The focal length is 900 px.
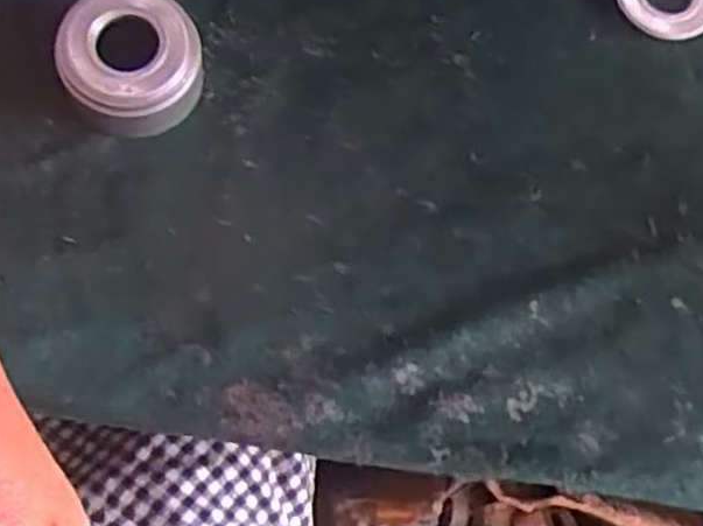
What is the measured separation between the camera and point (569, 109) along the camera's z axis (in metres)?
0.481

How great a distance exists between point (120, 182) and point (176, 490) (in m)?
0.182

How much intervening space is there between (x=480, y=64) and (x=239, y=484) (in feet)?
0.900

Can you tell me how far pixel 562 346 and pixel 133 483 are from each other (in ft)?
0.817

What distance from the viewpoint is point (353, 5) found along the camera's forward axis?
1.563 feet

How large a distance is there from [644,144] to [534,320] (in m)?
0.119

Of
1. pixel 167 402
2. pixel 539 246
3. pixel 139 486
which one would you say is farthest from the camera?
pixel 139 486

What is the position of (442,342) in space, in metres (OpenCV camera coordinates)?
(0.043, 0.038, 0.432)

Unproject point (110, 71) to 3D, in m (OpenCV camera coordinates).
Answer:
(-0.112, -0.089, 0.414)

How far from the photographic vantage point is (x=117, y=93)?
0.415 meters

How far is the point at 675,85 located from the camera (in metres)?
0.489

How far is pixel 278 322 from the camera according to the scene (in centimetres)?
42.8

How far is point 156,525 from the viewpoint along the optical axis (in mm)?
497

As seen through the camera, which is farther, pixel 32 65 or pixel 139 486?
pixel 139 486

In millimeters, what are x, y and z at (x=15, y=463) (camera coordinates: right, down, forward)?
(-121, 72, 321)

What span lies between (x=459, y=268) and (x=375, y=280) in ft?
0.142

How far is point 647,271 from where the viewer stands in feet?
1.502

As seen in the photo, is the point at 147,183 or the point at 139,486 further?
the point at 139,486

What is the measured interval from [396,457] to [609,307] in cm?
13.0

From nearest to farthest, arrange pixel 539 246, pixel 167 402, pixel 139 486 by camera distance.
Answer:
pixel 167 402
pixel 539 246
pixel 139 486

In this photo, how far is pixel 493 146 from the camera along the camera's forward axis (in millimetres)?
467

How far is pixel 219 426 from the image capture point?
1.349 ft
